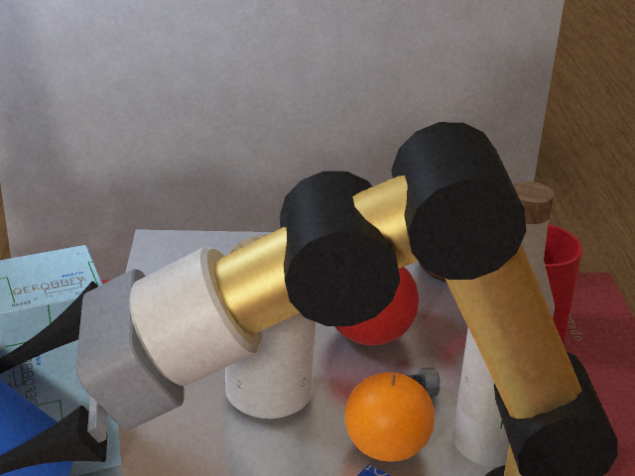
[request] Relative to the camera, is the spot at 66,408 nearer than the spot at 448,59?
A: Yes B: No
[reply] A: Yes
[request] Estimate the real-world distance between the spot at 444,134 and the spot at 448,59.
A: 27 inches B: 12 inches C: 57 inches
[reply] A: 27 inches
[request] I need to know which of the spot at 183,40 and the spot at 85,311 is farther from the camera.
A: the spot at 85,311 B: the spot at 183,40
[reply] B: the spot at 183,40
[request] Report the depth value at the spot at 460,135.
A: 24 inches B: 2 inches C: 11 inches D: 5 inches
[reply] A: 24 inches
